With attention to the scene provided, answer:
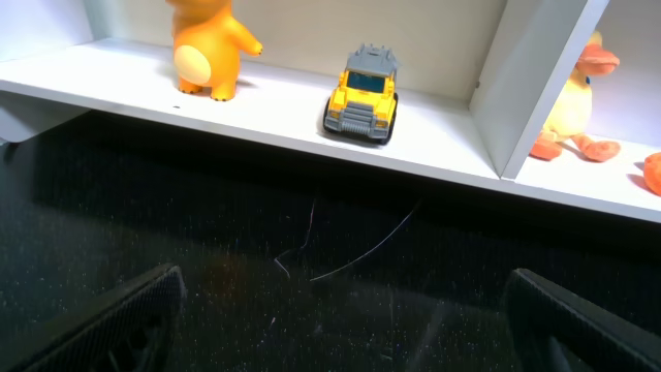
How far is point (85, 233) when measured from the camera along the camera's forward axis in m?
0.305

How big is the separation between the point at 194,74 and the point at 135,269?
18.6cm

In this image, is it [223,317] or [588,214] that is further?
[588,214]

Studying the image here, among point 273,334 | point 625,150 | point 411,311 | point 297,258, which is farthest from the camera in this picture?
point 625,150

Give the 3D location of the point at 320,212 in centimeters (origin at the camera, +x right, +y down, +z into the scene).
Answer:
(-0.3, 2.8, 37.2)

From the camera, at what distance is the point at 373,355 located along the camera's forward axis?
242 mm

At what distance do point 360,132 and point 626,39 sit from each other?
0.998ft

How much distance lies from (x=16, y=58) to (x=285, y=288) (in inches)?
15.95

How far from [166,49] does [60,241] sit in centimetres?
30.1

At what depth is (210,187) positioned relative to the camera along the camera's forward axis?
1.261 ft

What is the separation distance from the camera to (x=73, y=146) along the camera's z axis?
1.381ft

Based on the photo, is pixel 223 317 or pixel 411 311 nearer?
pixel 223 317

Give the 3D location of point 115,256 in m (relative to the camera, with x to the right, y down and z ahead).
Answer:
(-0.180, 0.060, 0.287)

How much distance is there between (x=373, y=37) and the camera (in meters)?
0.416

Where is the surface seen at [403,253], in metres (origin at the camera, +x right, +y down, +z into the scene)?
(0.080, 0.066, 0.332)

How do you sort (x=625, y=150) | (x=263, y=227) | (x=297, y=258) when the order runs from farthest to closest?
(x=625, y=150) → (x=263, y=227) → (x=297, y=258)

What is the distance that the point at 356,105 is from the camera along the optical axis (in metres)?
0.280

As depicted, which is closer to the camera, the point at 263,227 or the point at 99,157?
the point at 263,227

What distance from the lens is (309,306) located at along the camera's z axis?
0.270m

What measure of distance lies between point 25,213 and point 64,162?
95 mm

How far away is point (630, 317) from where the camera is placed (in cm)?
29.6

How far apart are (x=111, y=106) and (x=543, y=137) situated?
42.4 centimetres

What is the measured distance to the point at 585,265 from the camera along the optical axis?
1.139 feet
